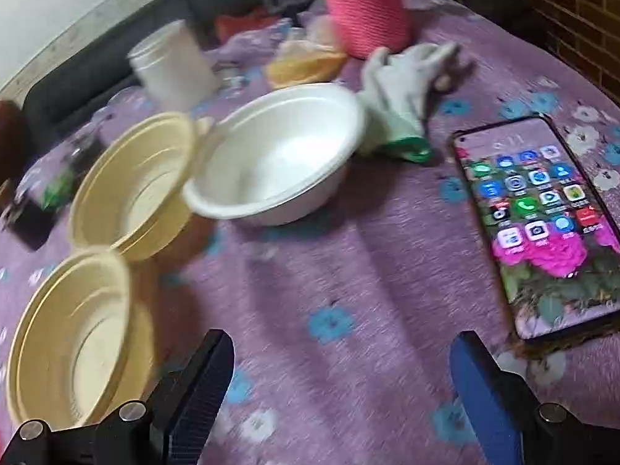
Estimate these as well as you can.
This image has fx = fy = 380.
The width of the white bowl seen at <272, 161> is 0.127 m.
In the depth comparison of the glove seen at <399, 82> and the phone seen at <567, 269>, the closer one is the phone.
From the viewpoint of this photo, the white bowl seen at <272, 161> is 0.287 m away.
